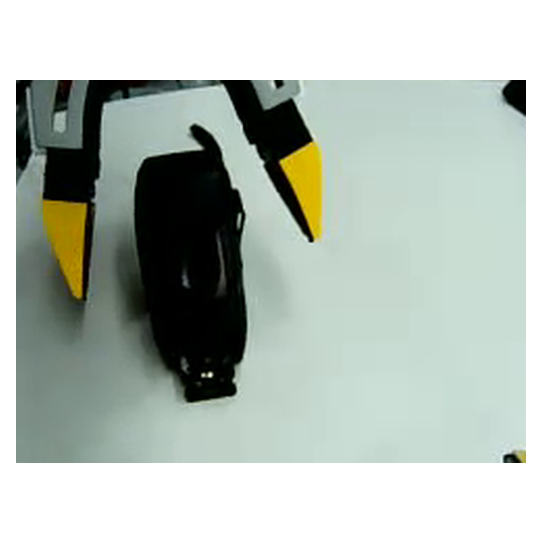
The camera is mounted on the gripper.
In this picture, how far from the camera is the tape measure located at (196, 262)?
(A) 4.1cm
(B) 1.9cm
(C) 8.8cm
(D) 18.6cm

D

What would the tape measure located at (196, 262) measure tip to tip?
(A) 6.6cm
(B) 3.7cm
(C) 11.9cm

C

